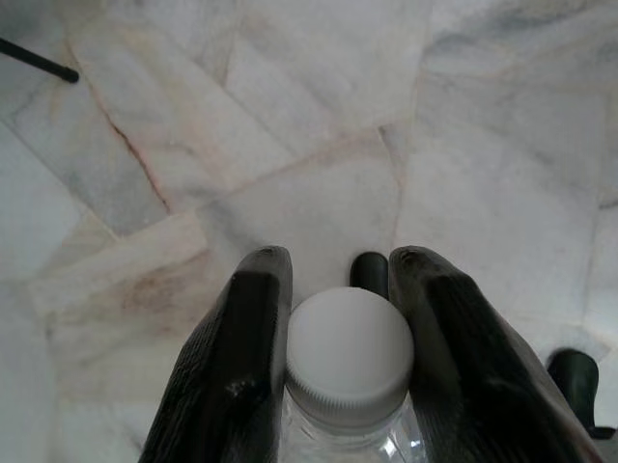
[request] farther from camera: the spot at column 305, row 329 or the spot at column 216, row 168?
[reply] the spot at column 216, row 168
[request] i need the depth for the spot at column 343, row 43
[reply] 27.4 inches
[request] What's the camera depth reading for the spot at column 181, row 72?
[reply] 29.0 inches
